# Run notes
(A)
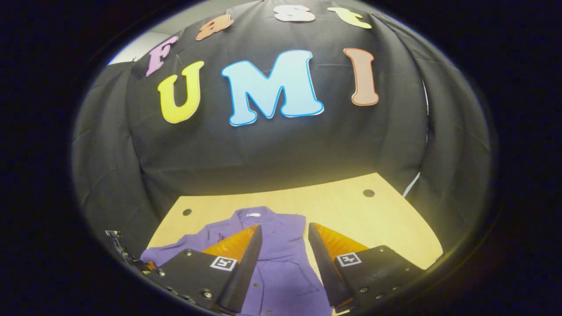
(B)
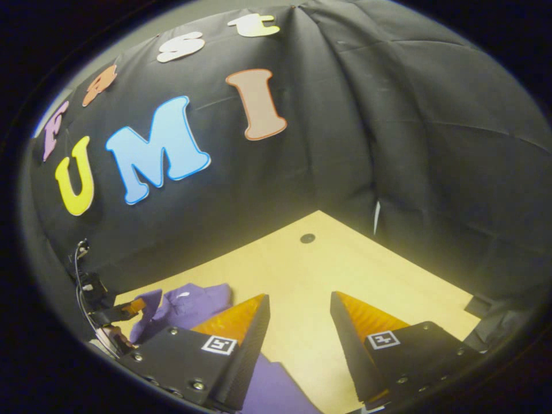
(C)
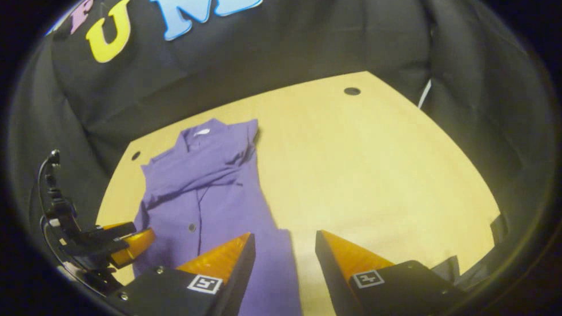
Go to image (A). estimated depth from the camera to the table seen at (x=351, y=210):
47 cm
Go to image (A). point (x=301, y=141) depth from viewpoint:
56 cm
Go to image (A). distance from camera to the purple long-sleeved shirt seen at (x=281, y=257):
32 cm
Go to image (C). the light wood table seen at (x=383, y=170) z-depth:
32 cm
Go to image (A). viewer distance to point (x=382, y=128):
55 cm
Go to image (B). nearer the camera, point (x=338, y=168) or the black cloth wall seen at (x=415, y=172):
The black cloth wall seen at (x=415, y=172)
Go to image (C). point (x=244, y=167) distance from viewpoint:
38 cm
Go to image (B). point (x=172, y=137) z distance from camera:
50 cm
